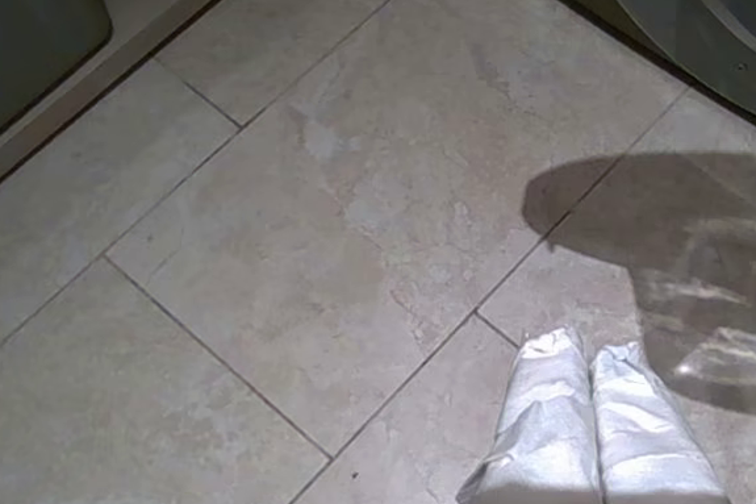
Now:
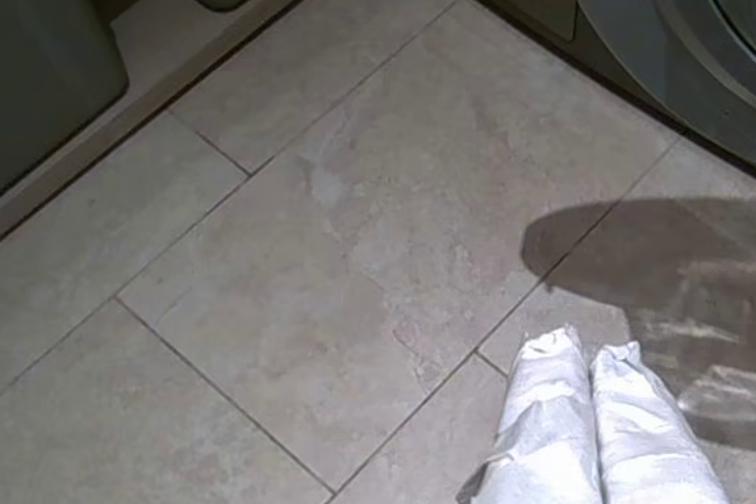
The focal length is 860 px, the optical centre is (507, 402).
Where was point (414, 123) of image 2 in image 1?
[412, 72]
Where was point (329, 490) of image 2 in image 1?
[326, 455]
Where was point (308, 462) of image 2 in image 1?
[304, 426]
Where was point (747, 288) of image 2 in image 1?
[755, 247]
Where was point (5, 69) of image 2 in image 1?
out of view
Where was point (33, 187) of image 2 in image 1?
[16, 140]
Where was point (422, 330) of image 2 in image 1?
[420, 291]
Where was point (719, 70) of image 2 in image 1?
[734, 22]
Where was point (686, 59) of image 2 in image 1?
[699, 10]
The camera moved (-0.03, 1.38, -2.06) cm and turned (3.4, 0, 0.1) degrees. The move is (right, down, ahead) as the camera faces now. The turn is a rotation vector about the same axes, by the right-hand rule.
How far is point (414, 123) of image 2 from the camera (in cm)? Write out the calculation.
Match in image 1: (412, 72)
Lens distortion: small
Without the rotation = (412, 72) rotated by (-3.4, 0, -0.1) degrees = (413, 129)
Shift in y = 129 - 123 = 6 px, too small to triangulate
Estimated depth ≈ 103.0 cm
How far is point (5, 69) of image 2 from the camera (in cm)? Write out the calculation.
Match in image 1: out of view, so can't triangulate
Estimated depth ≈ 83.2 cm
